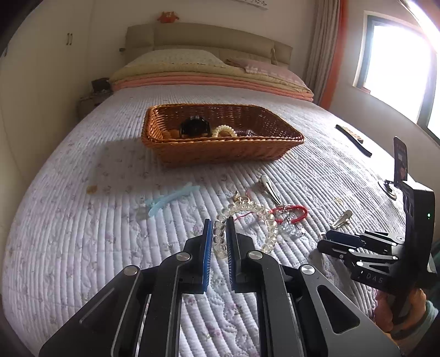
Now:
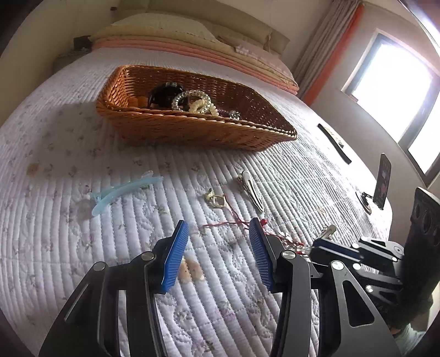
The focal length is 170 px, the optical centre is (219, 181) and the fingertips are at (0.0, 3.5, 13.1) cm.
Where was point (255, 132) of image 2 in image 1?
[266, 143]
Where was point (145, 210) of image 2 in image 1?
[188, 210]
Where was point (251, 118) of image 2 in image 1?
[266, 133]
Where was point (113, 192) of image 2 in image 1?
[162, 200]
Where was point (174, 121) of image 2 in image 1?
[202, 145]
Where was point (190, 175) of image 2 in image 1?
[220, 184]
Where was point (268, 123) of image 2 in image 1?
[280, 134]
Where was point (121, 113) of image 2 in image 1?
[163, 144]
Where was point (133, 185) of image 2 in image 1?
[177, 194]
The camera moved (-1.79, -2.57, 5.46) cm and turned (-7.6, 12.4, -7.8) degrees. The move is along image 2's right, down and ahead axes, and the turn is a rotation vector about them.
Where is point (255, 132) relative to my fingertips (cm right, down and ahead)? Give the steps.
Match in image 1: (266, 143)
Lens distortion: too large to triangulate
Depth by eye ≈ 20.4 cm
Right of the camera ≈ 4.5 cm
Down from the camera ≈ -6.3 cm
From the fingertips = (right, down, depth) - fingertips = (4.5, -6.3, 20.4) - (0.0, 3.5, 13.1) = (4.5, -9.8, 7.3) cm
Between the fingers? no
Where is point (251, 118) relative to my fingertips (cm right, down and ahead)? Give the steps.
Match in image 1: (266, 133)
Lens distortion: too large to triangulate
Depth by eye ≈ 32.1 cm
Right of the camera ≈ 6.3 cm
Down from the camera ≈ -12.8 cm
From the fingertips = (right, down, depth) - fingertips = (6.3, -12.8, 32.1) - (0.0, 3.5, 13.1) = (6.3, -16.3, 19.0) cm
Between the fingers? no
